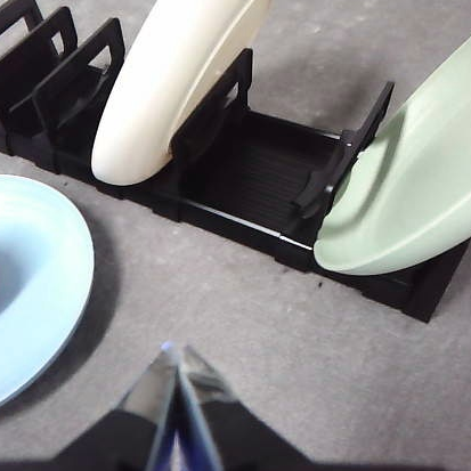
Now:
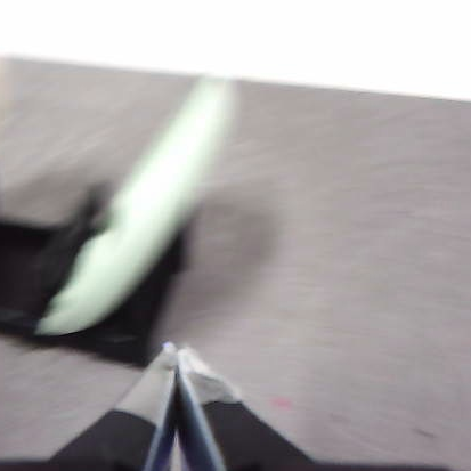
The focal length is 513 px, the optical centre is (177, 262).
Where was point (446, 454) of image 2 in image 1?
out of view
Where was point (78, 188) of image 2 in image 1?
[346, 74]
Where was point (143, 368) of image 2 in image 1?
[418, 319]
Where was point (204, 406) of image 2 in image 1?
on the gripper
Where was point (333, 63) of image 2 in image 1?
out of view
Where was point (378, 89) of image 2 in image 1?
out of view
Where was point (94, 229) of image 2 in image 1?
[374, 137]
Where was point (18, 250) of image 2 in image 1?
[276, 149]
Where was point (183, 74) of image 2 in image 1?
out of view
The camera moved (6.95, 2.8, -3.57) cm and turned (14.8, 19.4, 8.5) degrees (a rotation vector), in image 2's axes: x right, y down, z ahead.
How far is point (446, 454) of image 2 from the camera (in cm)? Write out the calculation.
In image 1: out of view, so can't triangulate
Estimated depth ≈ 31.4 cm
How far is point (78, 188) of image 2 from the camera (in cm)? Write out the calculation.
In image 1: (346, 74)
Lens distortion: small
Corrected for the turn = (346, 74) rotated by (-14.8, -19.4, -8.5) degrees = (145, 211)
Disparity in x = 145 - 78 = 67 px
Pixels from centre = 145 - 177 = -32 px
Depth = (focal length × move right - pixels from centre × move ahead) / disparity = (513 × 6.95 - (-32) × (-3.57)) / 67 = (3565.35 - 114.24) / 67 = 3451.11 / 67 = 51.5 cm
